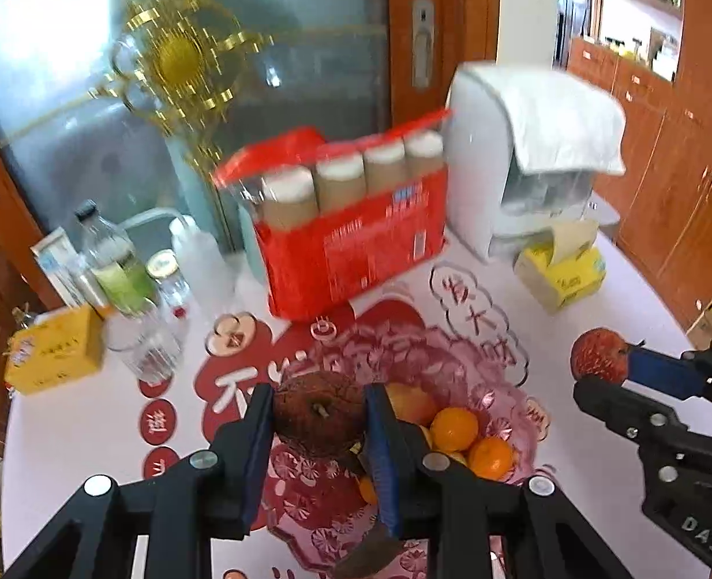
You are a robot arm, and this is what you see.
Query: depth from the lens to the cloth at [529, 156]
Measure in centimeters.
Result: By my estimate, the cloth at [529, 156] is 36.3 cm from the camera.
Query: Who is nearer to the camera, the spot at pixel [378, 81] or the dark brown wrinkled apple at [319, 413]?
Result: Comparing the spot at pixel [378, 81] and the dark brown wrinkled apple at [319, 413], the smaller distance from the camera belongs to the dark brown wrinkled apple at [319, 413].
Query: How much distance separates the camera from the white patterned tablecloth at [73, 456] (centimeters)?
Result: Looking through the camera, the white patterned tablecloth at [73, 456] is about 31.7 cm away.
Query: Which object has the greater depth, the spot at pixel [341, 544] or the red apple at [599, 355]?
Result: Checking the spot at pixel [341, 544] against the red apple at [599, 355], the farther from the camera turns out to be the spot at pixel [341, 544].
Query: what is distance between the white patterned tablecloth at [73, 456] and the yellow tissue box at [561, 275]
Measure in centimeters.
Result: The real-world distance between the white patterned tablecloth at [73, 456] and the yellow tissue box at [561, 275] is approximately 73.1 cm.
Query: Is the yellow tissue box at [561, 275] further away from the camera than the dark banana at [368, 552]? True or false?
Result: true
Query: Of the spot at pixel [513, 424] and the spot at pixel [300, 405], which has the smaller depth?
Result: Weighing the spot at pixel [513, 424] against the spot at pixel [300, 405] for camera distance, the nearer is the spot at pixel [300, 405].
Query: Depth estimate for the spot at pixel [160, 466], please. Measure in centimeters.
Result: The spot at pixel [160, 466] appears at a camera distance of 33.0 cm.
